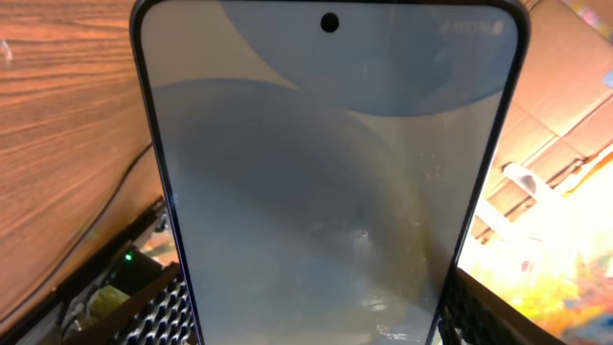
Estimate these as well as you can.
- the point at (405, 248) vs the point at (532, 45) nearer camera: the point at (405, 248)
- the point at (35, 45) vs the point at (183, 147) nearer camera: the point at (183, 147)
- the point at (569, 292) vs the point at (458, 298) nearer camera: the point at (458, 298)
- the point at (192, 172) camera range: 7.1 cm
